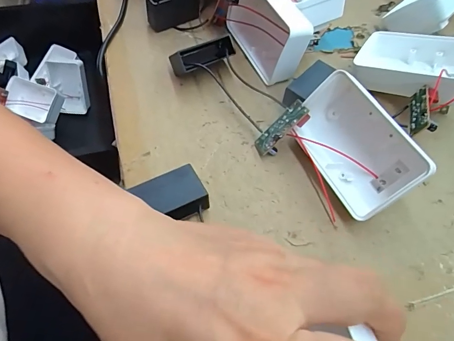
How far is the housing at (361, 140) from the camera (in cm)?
23.0
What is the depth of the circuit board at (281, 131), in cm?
24.3
